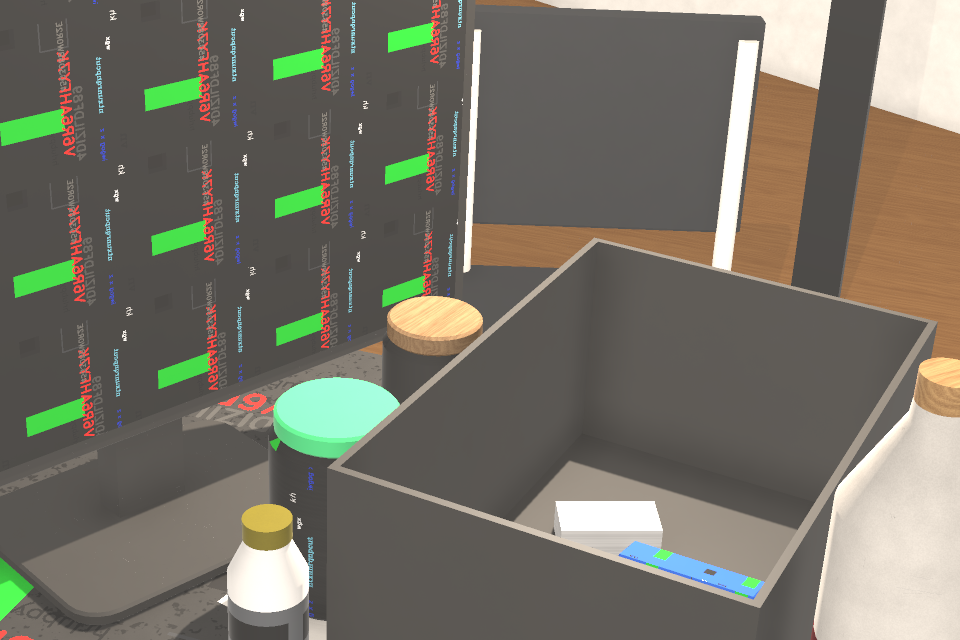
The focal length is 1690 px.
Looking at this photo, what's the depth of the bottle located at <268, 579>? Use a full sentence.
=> Looking through the camera, the bottle located at <268, 579> is about 1.00 m away.
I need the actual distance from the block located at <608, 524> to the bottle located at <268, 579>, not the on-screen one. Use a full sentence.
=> In the real scene, the block located at <608, 524> and the bottle located at <268, 579> are separated by 0.29 m, point to point.
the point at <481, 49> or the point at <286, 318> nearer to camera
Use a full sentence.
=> Between the point at <481, 49> and the point at <286, 318>, the one more in the foreground is the point at <286, 318>.
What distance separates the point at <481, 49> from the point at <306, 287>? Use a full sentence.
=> Measured point to point, the point at <481, 49> and the point at <306, 287> are 1.15 m apart.
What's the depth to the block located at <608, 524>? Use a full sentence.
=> The camera sees the block located at <608, 524> at a depth of 1.19 m.
